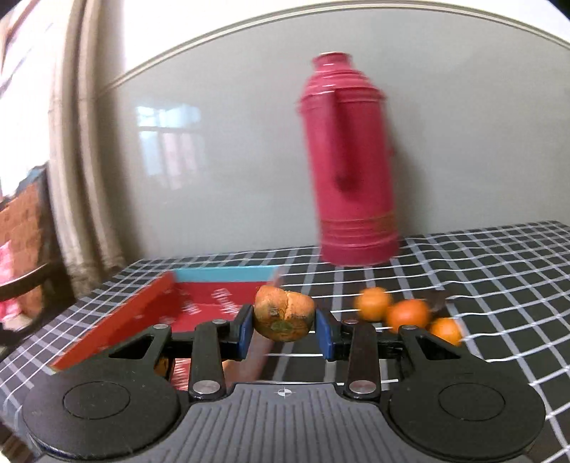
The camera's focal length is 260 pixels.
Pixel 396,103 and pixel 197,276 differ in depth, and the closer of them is pixel 197,276.
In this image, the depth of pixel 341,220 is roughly 40.7 cm.
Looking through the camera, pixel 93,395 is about 4.4 cm away.
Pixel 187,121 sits 55.0 cm from the camera.
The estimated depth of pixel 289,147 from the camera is 52.3 cm.
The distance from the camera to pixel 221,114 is 52.9 cm.
